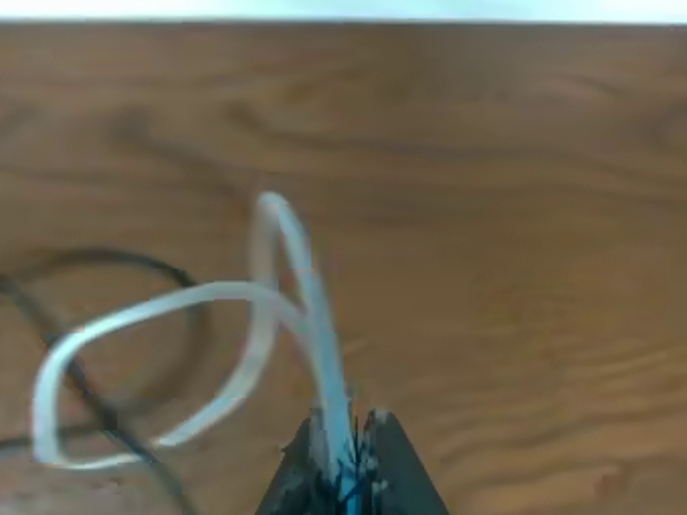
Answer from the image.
[request] what is distance of pixel [251, 118] to the camera
[reply] approx. 0.446 meters
[request] At what distance from the camera does pixel [615, 184] appear?
[reply] approx. 0.495 meters
[request] From the camera's point of view, which is nearer: pixel [114, 465] or pixel [496, 366]?
[reply] pixel [114, 465]
